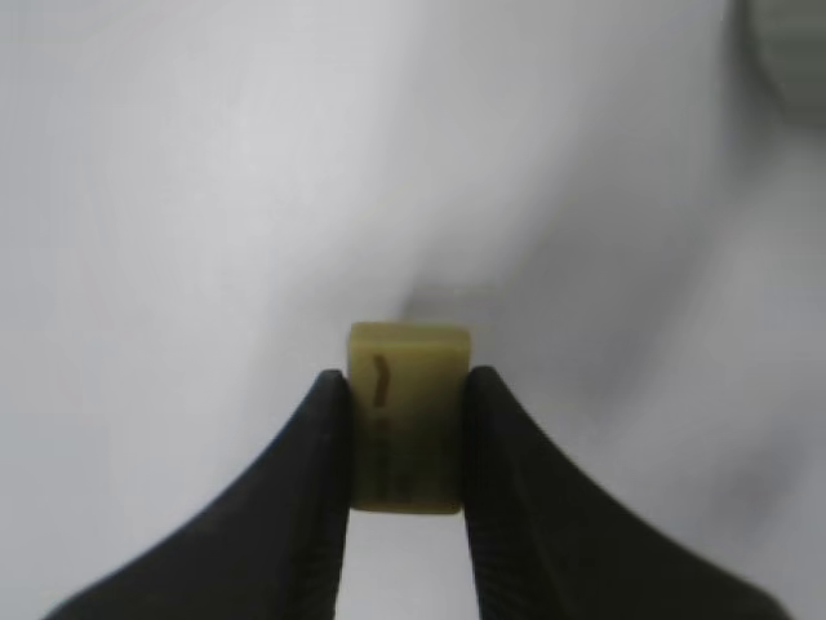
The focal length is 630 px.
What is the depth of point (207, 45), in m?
0.129
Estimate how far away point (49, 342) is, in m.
0.151
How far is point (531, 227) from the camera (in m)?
0.142
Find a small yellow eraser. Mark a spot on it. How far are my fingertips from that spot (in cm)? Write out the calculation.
Where the fingertips would meet: pixel (409, 418), depth ≈ 12.1 cm
Small yellow eraser: pixel (409, 413), depth ≈ 10.6 cm
Forward = object depth − fingertip depth = 10.6 − 12.1 = -1.5 cm
Right of the fingertips ≈ 0.0 cm
Down from the fingertips ≈ -0.4 cm
Distance = √(forward² + right² + down²) = √((-1.5)² + 0.0² + (-0.4)²) = 1.6 cm
